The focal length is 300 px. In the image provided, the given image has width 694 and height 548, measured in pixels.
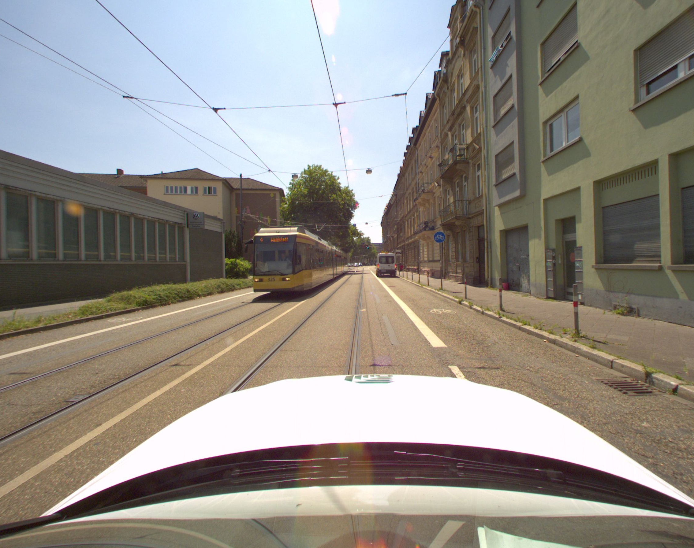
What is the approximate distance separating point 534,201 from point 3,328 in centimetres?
1645

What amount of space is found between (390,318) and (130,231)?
17467 mm

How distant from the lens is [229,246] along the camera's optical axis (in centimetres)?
3416

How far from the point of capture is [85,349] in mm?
6009

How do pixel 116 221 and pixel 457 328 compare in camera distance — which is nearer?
pixel 457 328

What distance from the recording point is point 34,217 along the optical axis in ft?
42.8

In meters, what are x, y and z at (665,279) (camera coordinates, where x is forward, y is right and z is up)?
(5.98, 6.88, -0.12)

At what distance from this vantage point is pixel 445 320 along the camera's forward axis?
7.68 metres

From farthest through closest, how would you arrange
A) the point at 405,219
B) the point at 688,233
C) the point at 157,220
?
the point at 405,219
the point at 157,220
the point at 688,233

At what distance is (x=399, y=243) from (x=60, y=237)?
1754 inches

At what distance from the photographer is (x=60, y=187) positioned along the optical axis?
14095 mm

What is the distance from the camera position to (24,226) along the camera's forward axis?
1274 centimetres

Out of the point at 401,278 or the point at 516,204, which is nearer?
the point at 516,204

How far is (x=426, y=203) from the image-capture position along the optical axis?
28.0 metres

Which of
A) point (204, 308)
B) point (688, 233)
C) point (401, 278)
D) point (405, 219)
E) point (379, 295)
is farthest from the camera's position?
point (405, 219)

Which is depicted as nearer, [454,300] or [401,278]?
[454,300]

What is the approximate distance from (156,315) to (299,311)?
472 centimetres

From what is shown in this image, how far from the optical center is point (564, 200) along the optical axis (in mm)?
9184

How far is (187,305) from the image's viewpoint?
501 inches

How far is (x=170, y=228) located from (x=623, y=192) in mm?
24712

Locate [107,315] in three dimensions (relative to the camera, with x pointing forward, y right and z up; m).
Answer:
(10.07, -7.60, -1.28)

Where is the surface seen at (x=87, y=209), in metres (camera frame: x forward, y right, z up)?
(15.47, -12.79, 3.21)

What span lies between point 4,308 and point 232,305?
842 centimetres
